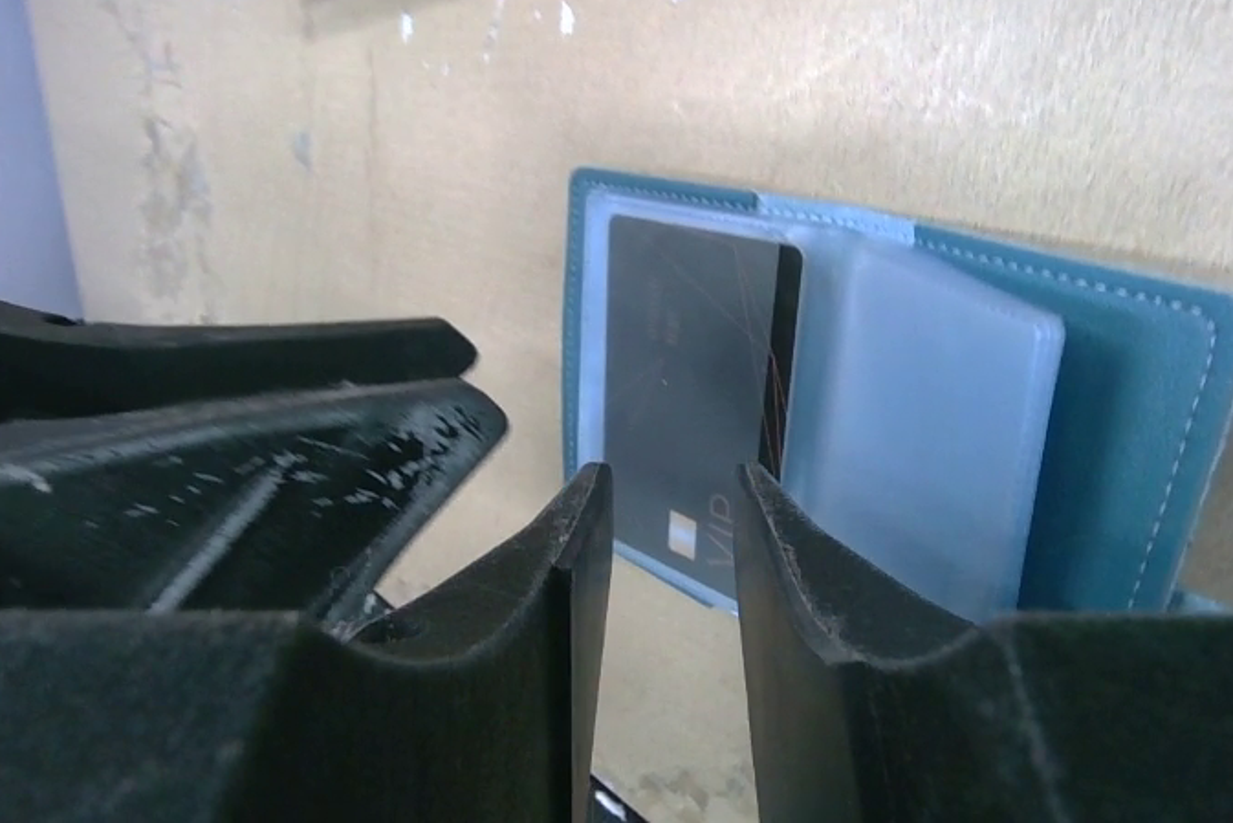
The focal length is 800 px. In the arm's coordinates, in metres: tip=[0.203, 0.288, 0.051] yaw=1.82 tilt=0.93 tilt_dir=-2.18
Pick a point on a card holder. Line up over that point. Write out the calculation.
Card holder: at (1158, 332)
Going straight down, the gripper lands at: (761, 443)
Offset right in the picture ≈ 0.075 m
Offset up in the picture ≈ 0.034 m
Picture right, in the arm's axes = (cos(yaw), sin(yaw)) = (cos(1.82), sin(1.82)) = (-0.247, 0.969)
Picture up, in the arm's axes = (-sin(yaw), cos(yaw)) = (-0.969, -0.247)
Move = offset right × picture right + offset up × picture up = 0.075 × (-0.247, 0.969) + 0.034 × (-0.969, -0.247) = (-0.051, 0.064) m
Target = tip + move = (0.203, 0.288) + (-0.051, 0.064) = (0.152, 0.352) m
Distance to move = √((-0.051)² + 0.064²) = 0.082 m
Lined up to begin with (within 0.02 m)? 0.082 ≥ 0.02, so no
